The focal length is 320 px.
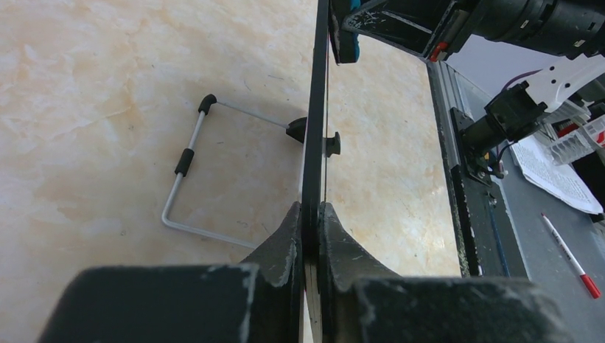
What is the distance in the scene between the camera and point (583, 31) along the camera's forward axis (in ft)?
0.811

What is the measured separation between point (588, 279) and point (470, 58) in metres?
0.579

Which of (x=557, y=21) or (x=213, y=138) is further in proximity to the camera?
(x=213, y=138)

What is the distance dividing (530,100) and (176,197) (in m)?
0.565

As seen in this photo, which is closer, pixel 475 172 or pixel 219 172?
pixel 219 172

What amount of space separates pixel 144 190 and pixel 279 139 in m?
0.160

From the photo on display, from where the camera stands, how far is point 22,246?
0.695ft

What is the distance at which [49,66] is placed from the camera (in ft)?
0.925

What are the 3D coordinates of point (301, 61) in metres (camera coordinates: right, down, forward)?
(-0.001, -0.164, 0.474)

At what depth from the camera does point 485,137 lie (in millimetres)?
590

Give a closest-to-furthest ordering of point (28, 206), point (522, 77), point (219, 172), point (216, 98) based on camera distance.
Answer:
point (28, 206)
point (219, 172)
point (216, 98)
point (522, 77)

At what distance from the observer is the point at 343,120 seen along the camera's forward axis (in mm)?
461

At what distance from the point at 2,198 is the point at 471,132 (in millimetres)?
671

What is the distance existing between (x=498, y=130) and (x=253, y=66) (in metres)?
0.457

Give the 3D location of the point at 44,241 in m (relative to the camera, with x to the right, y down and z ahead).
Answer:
(-0.174, 0.047, 0.218)

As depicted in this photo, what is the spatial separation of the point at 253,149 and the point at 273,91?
0.336 ft

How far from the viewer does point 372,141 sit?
0.474m

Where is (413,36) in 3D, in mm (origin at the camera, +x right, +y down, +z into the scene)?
(98, -119, 275)

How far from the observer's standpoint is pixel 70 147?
25.7 cm

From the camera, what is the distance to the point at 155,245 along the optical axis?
0.252 metres

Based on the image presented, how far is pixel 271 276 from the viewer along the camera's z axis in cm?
7.0

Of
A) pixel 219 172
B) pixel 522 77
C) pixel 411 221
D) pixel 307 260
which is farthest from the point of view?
pixel 522 77

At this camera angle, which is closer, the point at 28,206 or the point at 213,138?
the point at 28,206
